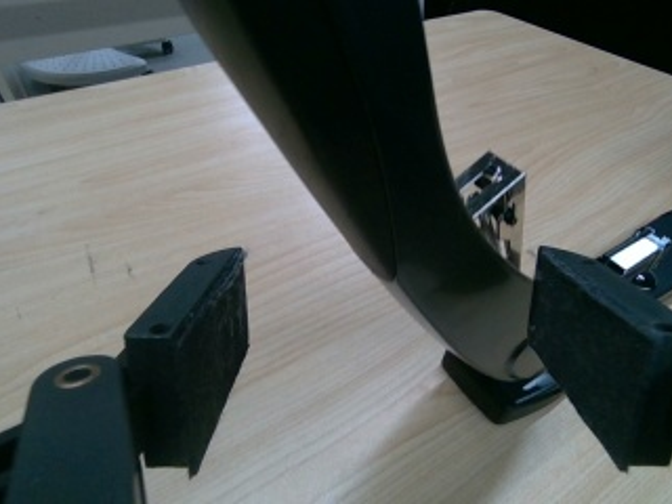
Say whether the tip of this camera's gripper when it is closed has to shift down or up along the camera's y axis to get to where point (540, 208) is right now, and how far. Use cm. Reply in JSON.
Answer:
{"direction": "up", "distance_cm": 4.0}

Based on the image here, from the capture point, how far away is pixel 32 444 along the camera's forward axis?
0.175 feet

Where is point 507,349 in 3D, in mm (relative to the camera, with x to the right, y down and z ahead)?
(57, 32, 150)

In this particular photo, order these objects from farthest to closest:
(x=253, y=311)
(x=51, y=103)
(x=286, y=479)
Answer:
(x=51, y=103), (x=253, y=311), (x=286, y=479)

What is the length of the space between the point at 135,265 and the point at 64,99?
0.901 feet

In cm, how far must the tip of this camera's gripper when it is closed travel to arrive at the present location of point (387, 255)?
2.2

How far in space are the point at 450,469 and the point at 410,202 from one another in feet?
0.55

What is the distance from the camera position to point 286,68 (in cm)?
6.2

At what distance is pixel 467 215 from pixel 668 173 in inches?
15.46

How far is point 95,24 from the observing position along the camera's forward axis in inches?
50.43

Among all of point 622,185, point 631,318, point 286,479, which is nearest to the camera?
point 631,318

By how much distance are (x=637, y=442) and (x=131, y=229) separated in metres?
0.32

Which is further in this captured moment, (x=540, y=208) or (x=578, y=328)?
(x=540, y=208)

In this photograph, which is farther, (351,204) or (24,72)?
(24,72)

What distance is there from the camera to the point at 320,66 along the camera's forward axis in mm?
62

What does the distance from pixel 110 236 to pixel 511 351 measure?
0.27 meters

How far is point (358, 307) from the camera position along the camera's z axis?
10.79 inches

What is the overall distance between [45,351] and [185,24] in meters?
1.43

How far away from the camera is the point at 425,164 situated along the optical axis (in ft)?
0.26

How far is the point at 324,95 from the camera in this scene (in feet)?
0.21

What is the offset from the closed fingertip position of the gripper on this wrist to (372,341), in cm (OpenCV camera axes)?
(0.9, 4.3, 14.3)

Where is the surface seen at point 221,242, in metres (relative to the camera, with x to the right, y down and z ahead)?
(-0.078, -0.006, 0.313)

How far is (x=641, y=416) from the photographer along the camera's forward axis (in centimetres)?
6.8

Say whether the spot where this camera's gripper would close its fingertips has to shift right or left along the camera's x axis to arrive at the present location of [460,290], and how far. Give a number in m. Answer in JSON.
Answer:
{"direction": "right", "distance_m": 0.020}

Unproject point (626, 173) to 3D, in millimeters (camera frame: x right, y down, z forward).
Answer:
(249, -67, 383)

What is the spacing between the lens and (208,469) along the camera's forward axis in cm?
20.5

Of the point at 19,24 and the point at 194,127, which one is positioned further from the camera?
the point at 19,24
